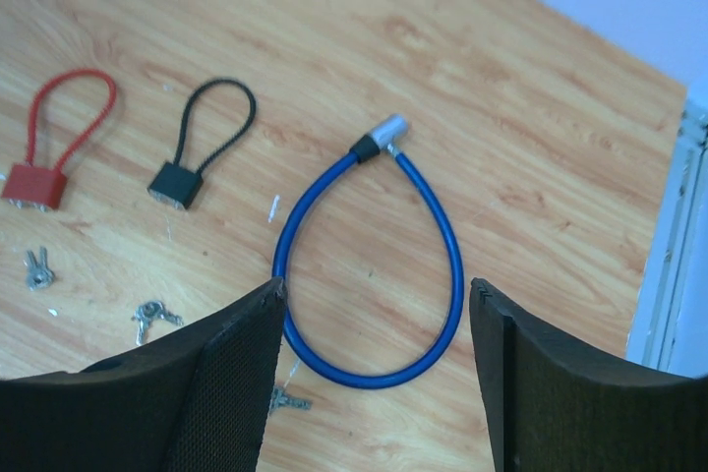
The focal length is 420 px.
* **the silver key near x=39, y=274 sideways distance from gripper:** 27.5 centimetres to the left
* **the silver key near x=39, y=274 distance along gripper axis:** 10.6 centimetres
